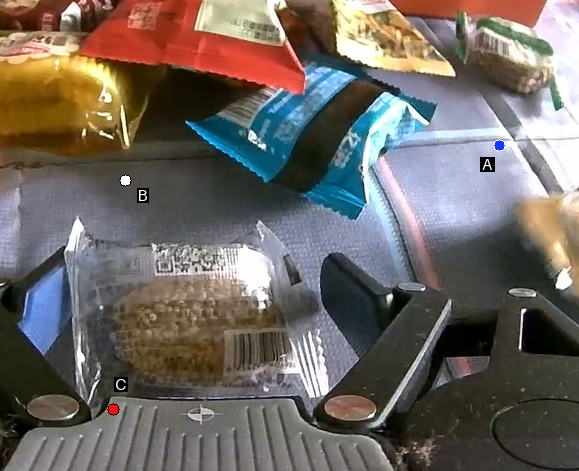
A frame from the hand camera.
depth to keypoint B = 18.0 cm
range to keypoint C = 6.3 cm
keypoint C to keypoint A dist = 22.2 cm
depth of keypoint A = 23.2 cm
